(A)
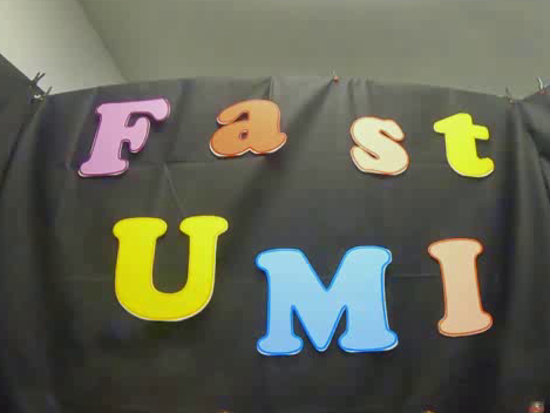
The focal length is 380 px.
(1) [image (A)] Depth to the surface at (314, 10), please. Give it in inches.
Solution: ~87.1 inches.
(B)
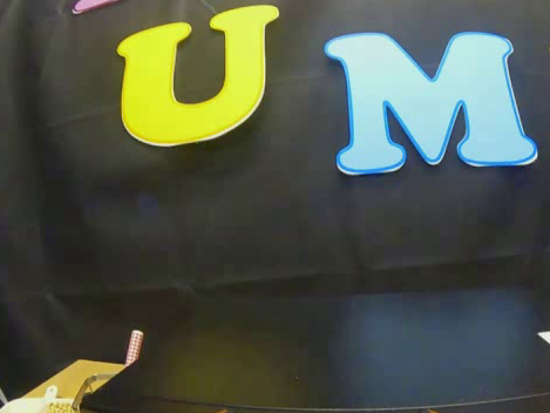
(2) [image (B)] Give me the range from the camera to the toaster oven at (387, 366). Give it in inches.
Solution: ~7.3 inches.
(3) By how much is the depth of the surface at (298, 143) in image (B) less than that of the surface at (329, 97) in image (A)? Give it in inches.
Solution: 23.2 inches.
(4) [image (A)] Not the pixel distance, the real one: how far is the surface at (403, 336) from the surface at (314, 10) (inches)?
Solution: ~90.5 inches.
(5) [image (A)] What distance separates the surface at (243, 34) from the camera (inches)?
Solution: ~97.3 inches.
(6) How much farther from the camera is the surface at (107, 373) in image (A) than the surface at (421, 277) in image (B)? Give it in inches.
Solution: 10.1 inches.
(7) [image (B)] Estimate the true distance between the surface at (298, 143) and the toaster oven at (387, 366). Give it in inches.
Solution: ~19.3 inches.
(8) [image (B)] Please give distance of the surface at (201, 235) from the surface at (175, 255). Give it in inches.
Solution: ~2.4 inches.
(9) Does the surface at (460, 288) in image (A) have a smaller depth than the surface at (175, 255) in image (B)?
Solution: No.
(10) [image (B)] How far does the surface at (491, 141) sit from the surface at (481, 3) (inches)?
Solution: ~14.0 inches.
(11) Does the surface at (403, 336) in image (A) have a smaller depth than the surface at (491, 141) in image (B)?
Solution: No.
